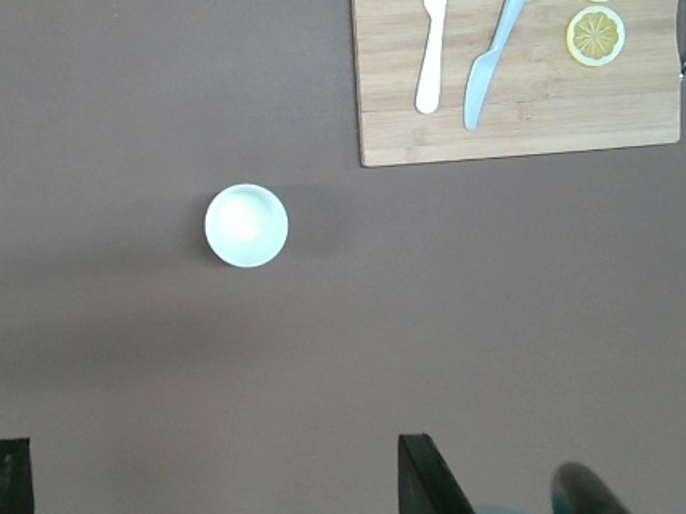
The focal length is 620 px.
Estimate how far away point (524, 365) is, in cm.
68.0
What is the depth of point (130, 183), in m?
0.646
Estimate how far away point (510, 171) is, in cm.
65.1
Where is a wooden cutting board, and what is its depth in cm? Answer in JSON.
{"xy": [550, 105], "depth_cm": 63.3}
